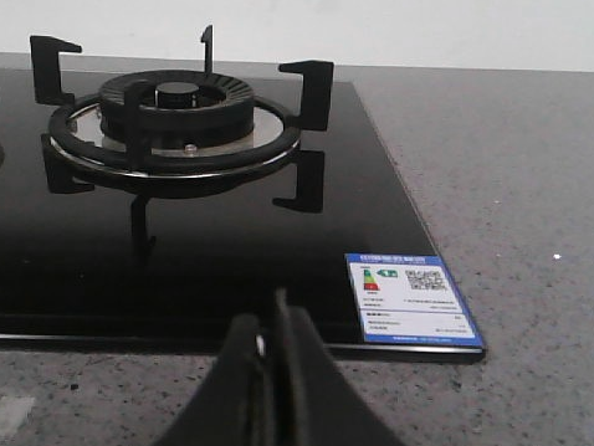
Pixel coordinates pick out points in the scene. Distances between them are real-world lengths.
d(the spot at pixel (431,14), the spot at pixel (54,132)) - 17.9 in
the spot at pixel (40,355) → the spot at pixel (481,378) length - 6.6 in
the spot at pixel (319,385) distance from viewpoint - 3.4 in
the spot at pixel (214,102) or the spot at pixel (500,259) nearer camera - the spot at pixel (500,259)
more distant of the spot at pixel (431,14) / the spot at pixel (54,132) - the spot at pixel (431,14)
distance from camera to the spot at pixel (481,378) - 9.5 in
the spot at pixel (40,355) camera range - 9.1 in
